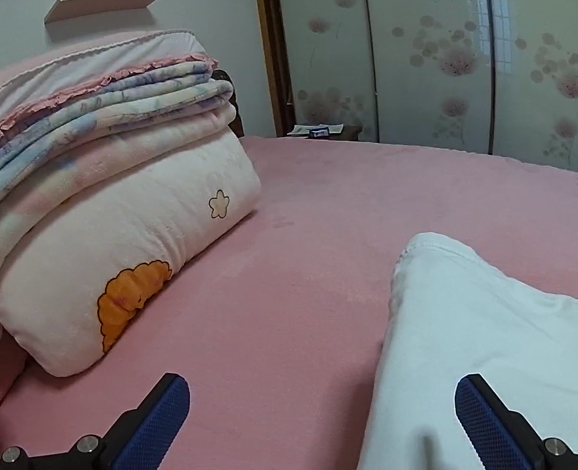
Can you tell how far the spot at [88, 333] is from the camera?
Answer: Approximately 43 cm.
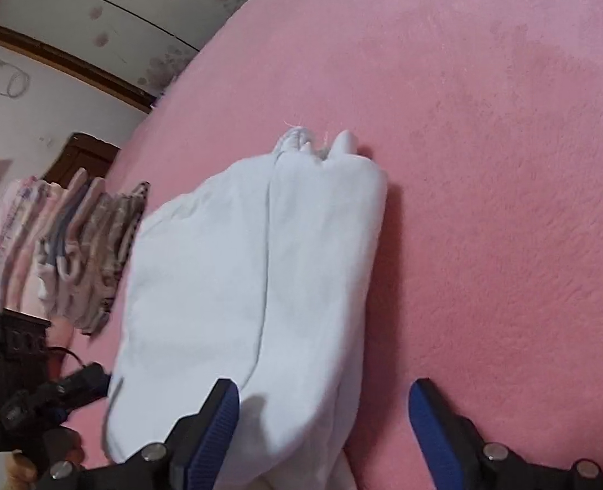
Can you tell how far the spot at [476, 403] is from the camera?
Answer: Approximately 8 cm.
